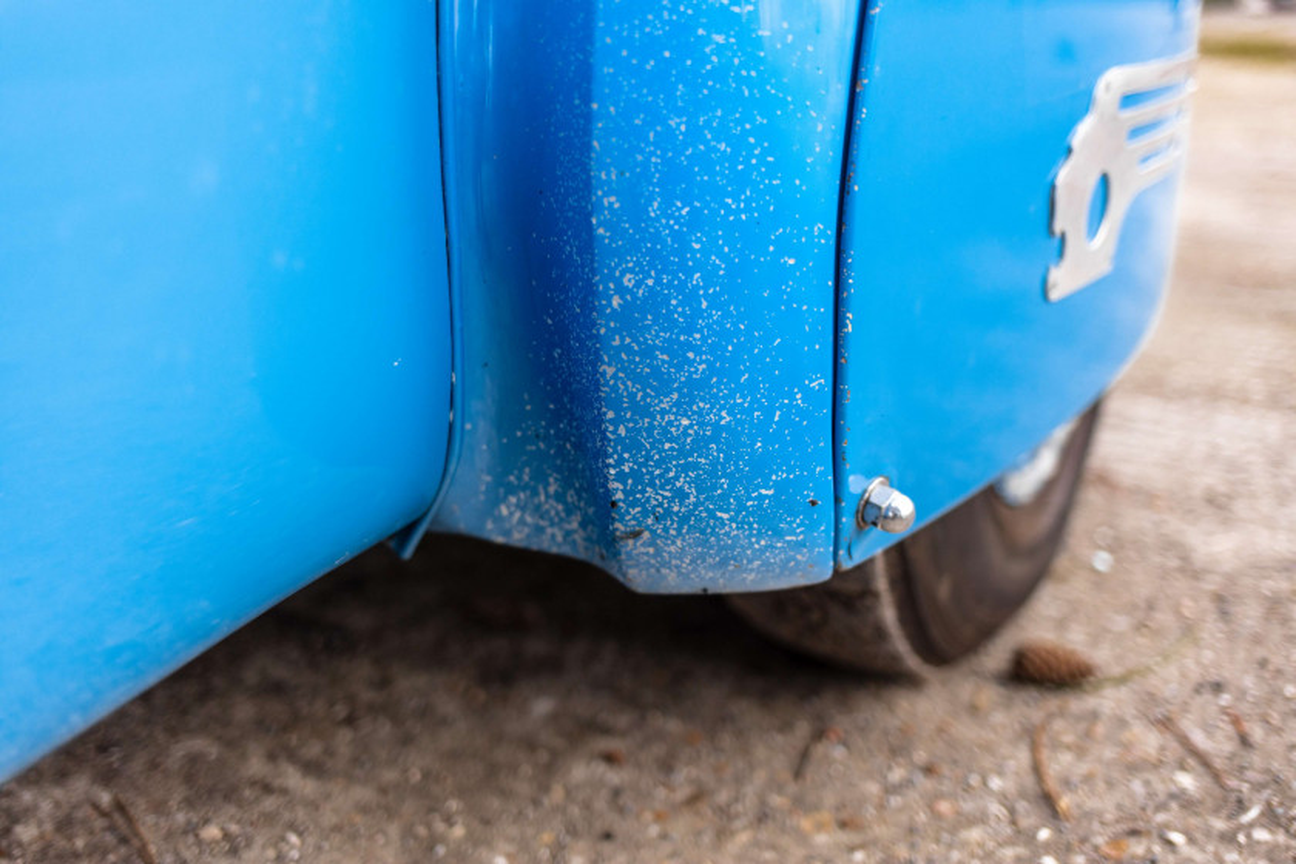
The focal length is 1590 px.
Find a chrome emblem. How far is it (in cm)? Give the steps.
Position in the image: (1114, 162)
Endpoints: (1049, 298), (1173, 57)
Span in the image = √((1173 - 1049)² + (298 - 57)²) = 271 px
Actual span ≈ 14.2 cm
Depth = focal length × actual span / span in the image = 1590 × 14.2 / 271 = 83.3 cm
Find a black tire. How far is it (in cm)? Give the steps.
Position in the image: (934, 580)
Endpoints: (798, 648), (1079, 485)
Span in the image = √((1079 - 798)² + (648 - 485)²) = 325 px
Actual span ≈ 18.7 cm
Depth = focal length × actual span / span in the image = 1590 × 18.7 / 325 = 91.5 cm
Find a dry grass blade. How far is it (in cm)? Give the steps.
Position in the image: (1045, 770)
Endpoints: (1036, 724), (1063, 821)
Span in the image = √((1063 - 1036)² + (821 - 724)²) = 101 px
Actual span ≈ 5.7 cm
Depth = focal length × actual span / span in the image = 1590 × 5.7 / 101 = 89.7 cm
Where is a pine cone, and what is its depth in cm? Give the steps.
Position in the image: (1049, 664)
Endpoints: (1012, 661), (1096, 668)
Span in the image = √((1096 - 1012)² + (668 - 661)²) = 84 px
Actual span ≈ 5.2 cm
Depth = focal length × actual span / span in the image = 1590 × 5.2 / 84 = 98.4 cm
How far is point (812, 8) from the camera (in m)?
0.66
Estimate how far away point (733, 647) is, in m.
1.02
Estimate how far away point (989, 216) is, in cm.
74.6
